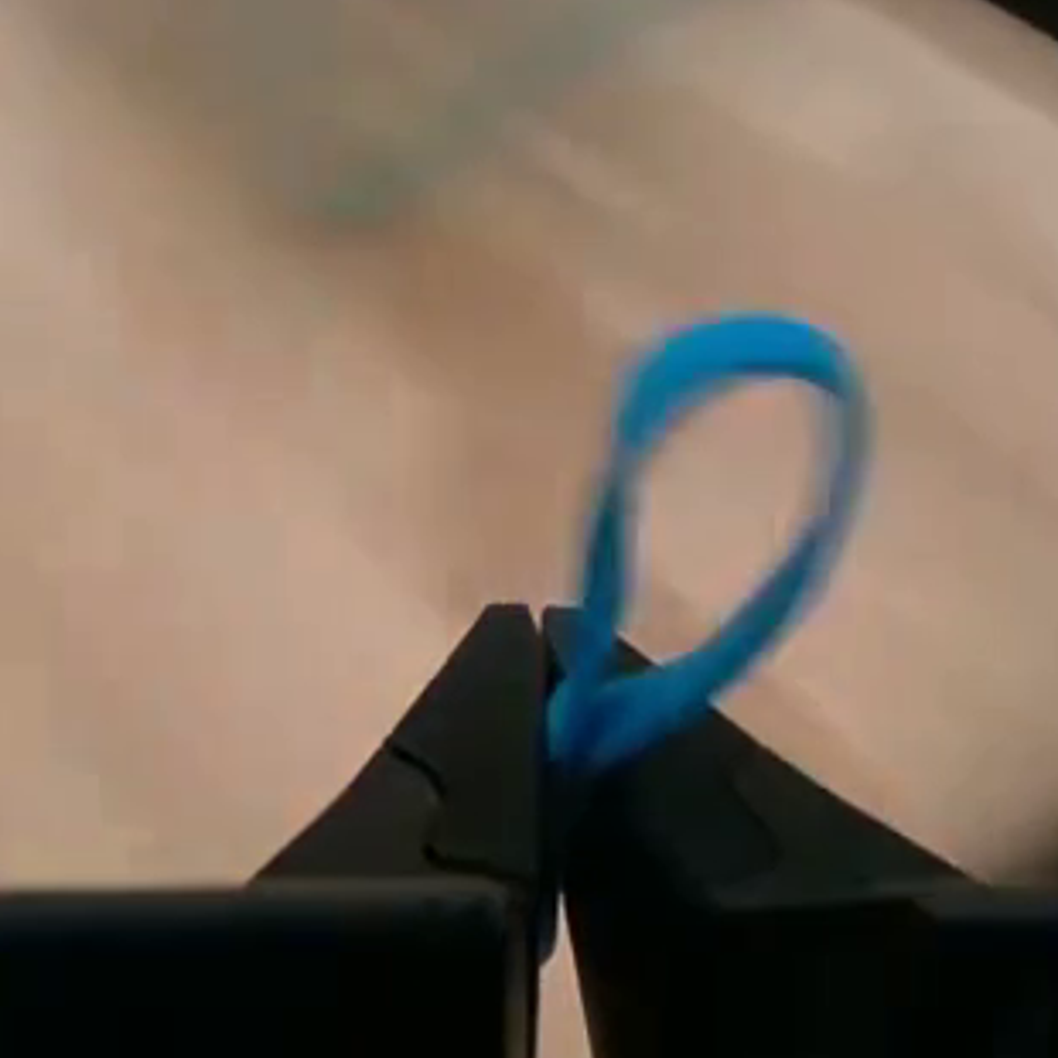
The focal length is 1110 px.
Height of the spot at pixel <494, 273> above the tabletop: 0.0 centimeters
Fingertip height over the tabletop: 17.2 centimeters
